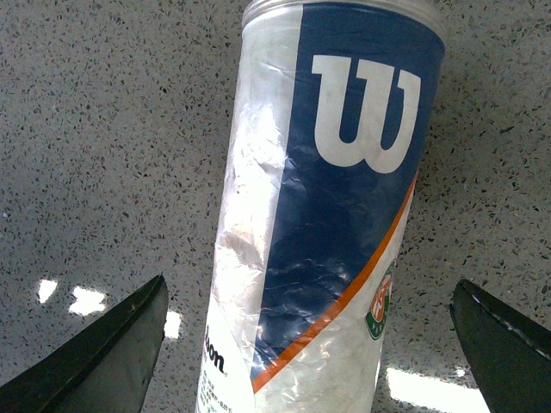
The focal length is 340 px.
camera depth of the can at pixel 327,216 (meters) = 0.10
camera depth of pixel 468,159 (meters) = 0.15
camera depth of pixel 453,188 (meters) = 0.15
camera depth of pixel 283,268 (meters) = 0.10
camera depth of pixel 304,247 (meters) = 0.10
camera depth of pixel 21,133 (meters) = 0.21
